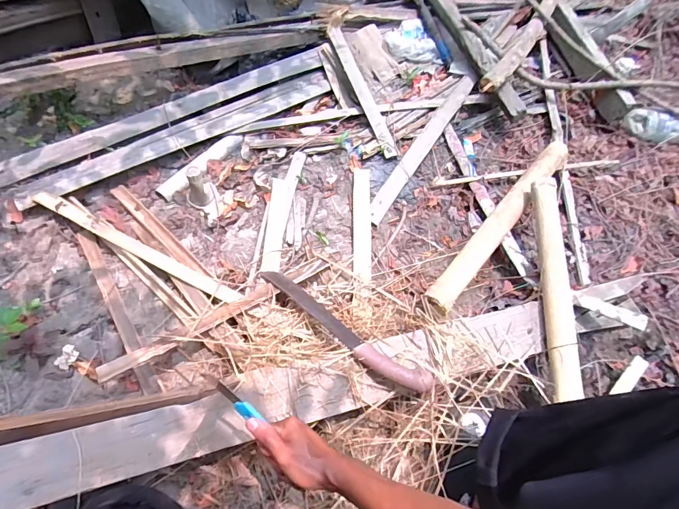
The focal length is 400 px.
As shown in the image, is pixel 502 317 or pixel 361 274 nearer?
pixel 502 317

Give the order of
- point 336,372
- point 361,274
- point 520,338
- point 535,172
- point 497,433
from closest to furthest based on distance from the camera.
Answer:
point 497,433 < point 336,372 < point 520,338 < point 361,274 < point 535,172

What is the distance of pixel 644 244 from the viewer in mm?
956

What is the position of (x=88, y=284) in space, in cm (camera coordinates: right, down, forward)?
(-55.1, 6.7, 87.4)

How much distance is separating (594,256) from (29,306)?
49.57 inches

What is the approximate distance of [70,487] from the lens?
1.846 feet

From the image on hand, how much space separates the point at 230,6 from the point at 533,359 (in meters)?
1.375

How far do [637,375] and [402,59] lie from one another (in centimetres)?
106.8

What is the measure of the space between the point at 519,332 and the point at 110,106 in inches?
48.30

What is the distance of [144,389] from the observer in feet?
2.457

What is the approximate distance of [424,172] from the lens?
3.529ft

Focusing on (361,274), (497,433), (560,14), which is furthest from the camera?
(560,14)

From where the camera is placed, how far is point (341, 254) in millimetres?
919

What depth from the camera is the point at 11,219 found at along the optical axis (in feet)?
3.069

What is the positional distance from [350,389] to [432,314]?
0.718 ft

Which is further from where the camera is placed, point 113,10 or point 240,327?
point 113,10

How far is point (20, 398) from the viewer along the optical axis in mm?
769

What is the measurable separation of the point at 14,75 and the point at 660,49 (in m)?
2.126

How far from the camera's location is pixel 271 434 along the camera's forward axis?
18.57 inches

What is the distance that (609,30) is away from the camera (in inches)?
53.38

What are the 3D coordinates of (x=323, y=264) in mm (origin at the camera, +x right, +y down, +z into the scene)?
(-35, 23, 884)

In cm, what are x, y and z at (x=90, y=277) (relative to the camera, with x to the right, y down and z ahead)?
(-55.1, 5.2, 88.1)

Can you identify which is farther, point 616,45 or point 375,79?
point 616,45
